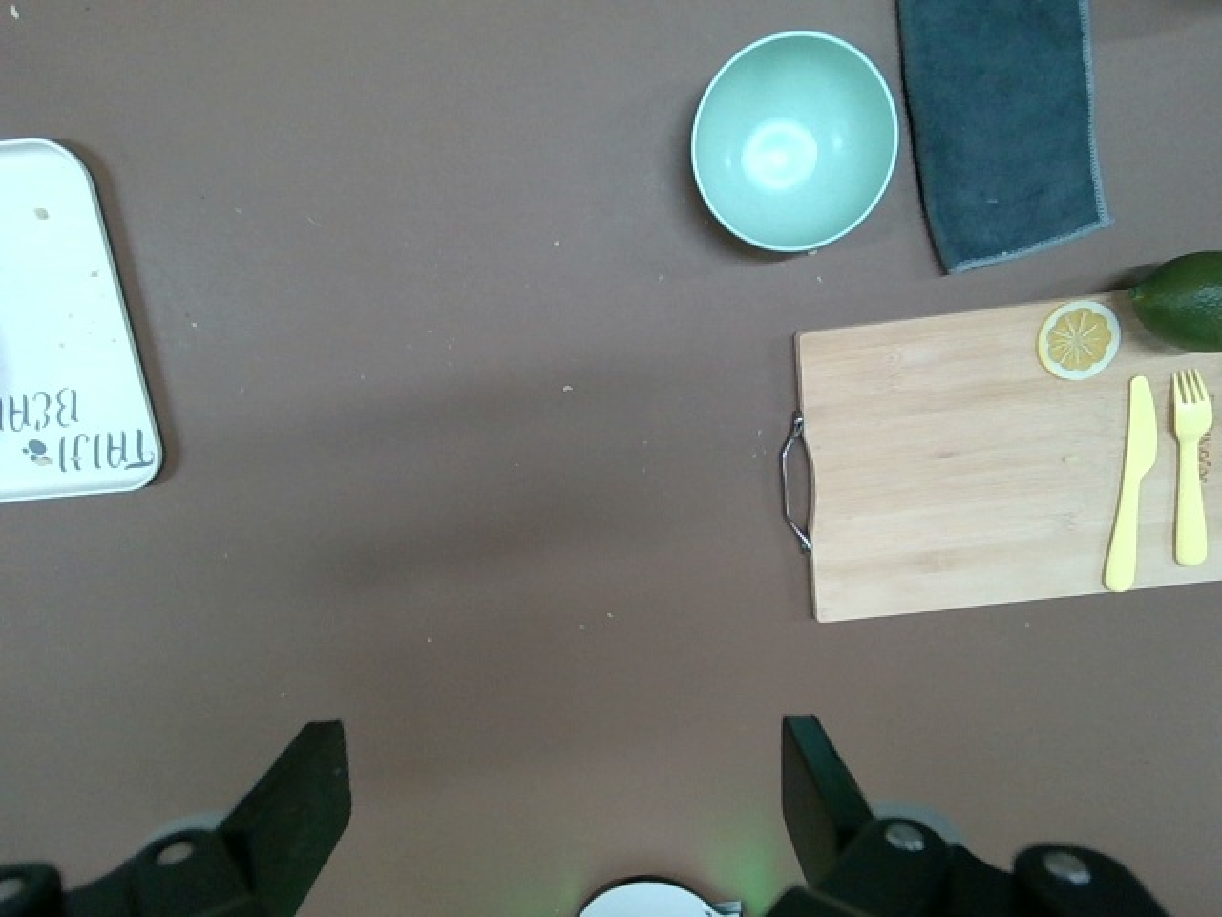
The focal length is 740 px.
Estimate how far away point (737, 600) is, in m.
0.61
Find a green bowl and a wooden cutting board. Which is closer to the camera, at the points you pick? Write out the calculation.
Green bowl: at (795, 134), depth ≈ 50.9 cm
Wooden cutting board: at (965, 469), depth ≈ 56.6 cm
Compare the depths: 50.9 < 56.6
Answer: green bowl
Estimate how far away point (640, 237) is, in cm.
54.0
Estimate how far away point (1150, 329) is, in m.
0.51
